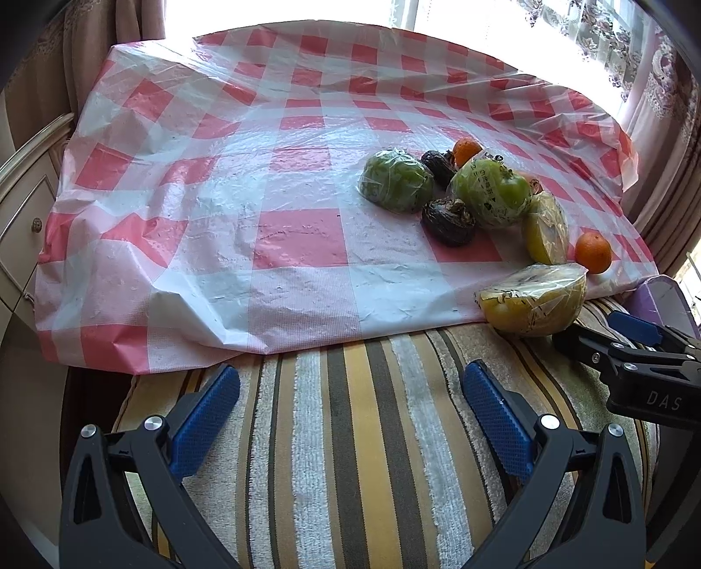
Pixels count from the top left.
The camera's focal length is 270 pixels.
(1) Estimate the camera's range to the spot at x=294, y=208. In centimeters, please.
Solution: Close to 18.6 cm.
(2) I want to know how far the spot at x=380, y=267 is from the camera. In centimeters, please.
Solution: The depth is 16.0 cm.
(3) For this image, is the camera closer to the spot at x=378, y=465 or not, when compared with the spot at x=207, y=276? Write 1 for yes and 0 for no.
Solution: 1
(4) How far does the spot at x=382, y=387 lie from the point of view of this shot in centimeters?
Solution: The spot at x=382, y=387 sits about 11.3 cm away.
